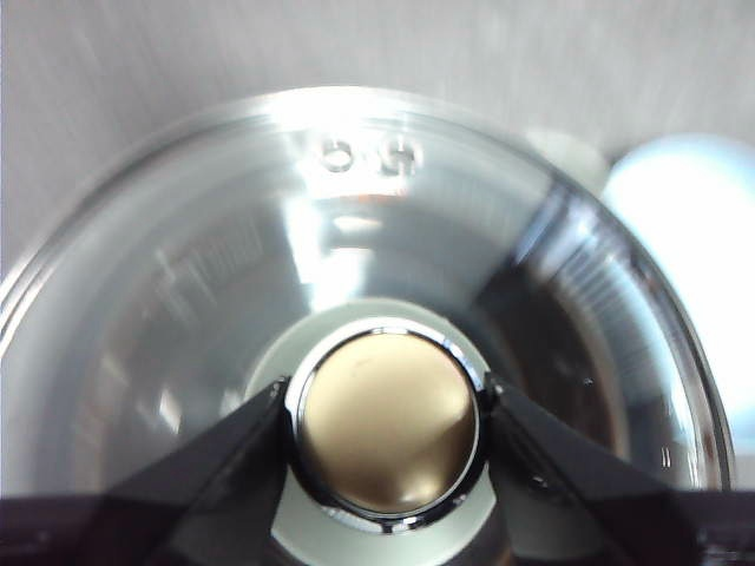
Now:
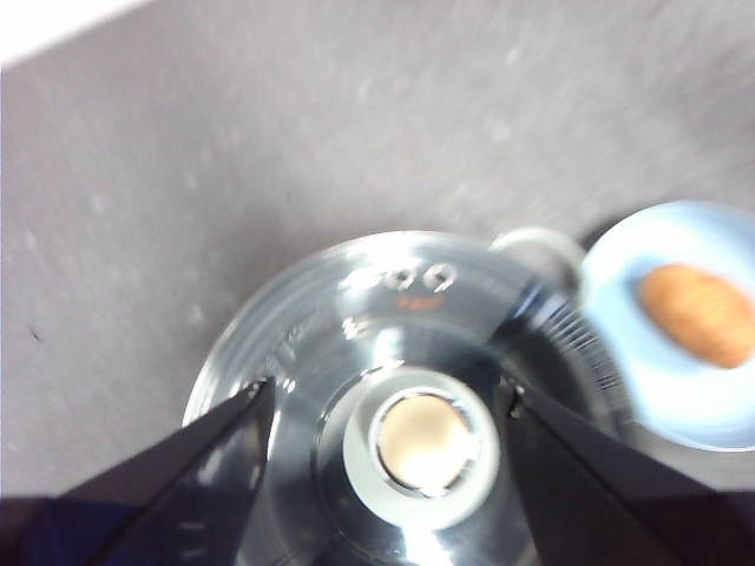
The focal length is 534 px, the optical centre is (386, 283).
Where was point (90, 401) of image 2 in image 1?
out of view
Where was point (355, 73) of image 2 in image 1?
out of view
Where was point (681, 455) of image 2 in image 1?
hidden
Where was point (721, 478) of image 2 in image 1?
hidden
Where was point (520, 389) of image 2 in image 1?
on the gripper
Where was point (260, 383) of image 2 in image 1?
on the gripper
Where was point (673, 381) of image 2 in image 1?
hidden
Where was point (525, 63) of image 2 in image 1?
out of view
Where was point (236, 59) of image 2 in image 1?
out of view
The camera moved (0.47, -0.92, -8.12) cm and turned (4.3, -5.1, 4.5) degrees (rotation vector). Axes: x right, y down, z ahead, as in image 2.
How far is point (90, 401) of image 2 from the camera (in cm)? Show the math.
Match in image 1: out of view, so can't triangulate
Depth by eye ≈ 43.0 cm
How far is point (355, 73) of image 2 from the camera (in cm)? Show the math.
Match in image 1: out of view, so can't triangulate
Depth by eye ≈ 53.8 cm
